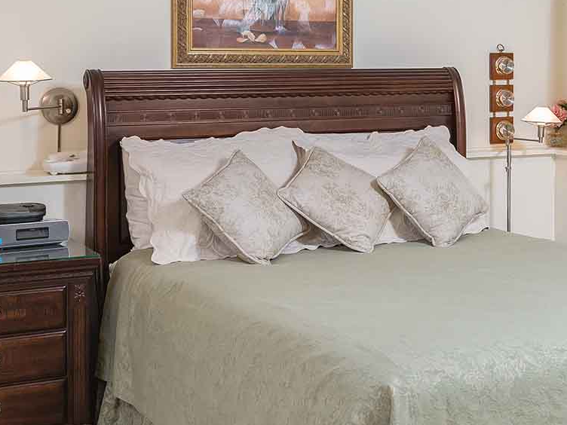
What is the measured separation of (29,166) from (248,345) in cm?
170

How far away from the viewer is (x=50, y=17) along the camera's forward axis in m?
4.14

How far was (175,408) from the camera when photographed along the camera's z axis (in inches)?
125

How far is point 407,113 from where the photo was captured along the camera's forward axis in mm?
4598

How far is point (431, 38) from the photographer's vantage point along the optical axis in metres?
4.78

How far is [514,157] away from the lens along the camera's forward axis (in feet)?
16.0

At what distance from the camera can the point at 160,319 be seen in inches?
132

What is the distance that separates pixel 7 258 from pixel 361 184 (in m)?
1.22

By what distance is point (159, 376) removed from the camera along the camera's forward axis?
3328 millimetres

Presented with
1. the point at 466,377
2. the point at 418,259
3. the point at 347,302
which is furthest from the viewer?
the point at 418,259

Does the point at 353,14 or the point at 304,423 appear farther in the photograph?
the point at 353,14

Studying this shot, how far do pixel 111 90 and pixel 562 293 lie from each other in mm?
1904

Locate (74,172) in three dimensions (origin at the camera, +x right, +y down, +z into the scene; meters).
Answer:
(-0.76, -0.15, 4.13)

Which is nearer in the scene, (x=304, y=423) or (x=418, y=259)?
(x=304, y=423)

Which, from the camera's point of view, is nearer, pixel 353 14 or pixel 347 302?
pixel 347 302

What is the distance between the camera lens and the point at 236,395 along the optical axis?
279 centimetres

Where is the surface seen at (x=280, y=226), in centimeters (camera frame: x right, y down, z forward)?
(-1, 5, 369)

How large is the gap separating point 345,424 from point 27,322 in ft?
5.48

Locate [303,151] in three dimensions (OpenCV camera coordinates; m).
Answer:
(0.08, -0.23, 4.08)

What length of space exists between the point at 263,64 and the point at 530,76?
1339 millimetres

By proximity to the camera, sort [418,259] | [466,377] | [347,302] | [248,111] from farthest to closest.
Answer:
[248,111] > [418,259] > [347,302] > [466,377]

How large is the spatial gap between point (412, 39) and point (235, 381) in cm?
237

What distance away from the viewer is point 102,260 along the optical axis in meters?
4.04
